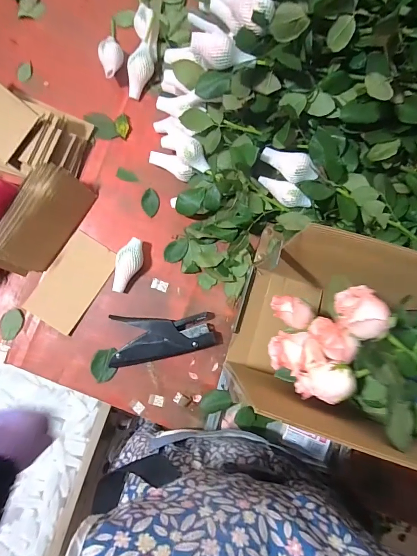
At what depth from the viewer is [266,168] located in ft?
1.568

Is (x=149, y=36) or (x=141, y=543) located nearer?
(x=141, y=543)

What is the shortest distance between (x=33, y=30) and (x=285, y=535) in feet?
2.398

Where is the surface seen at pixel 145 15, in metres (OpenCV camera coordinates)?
(-0.095, -0.398, 0.511)

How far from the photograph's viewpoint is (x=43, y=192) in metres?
0.449

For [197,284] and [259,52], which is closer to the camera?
[259,52]

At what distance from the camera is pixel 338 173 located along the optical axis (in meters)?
0.449

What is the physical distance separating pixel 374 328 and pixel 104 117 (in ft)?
1.594

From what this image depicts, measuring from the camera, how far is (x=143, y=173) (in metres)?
0.528

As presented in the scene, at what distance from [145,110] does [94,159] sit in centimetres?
11.3

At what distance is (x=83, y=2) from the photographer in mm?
549

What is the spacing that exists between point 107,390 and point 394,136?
513 mm

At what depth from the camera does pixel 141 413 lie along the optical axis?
49.3 centimetres

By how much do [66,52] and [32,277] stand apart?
37.0 centimetres

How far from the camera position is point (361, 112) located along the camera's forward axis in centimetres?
41.6

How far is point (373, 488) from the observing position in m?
0.484

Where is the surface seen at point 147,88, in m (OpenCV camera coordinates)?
(-0.097, -0.299, 0.534)

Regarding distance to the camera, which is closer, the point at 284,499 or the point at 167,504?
the point at 167,504

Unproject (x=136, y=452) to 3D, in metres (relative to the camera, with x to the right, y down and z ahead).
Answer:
(-0.094, 0.227, 0.440)

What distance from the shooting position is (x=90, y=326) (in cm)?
49.9

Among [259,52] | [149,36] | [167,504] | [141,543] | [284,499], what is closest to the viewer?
[141,543]

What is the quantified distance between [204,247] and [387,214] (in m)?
0.255

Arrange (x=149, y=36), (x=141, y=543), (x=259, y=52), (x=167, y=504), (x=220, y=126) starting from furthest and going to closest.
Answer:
1. (x=149, y=36)
2. (x=220, y=126)
3. (x=259, y=52)
4. (x=167, y=504)
5. (x=141, y=543)
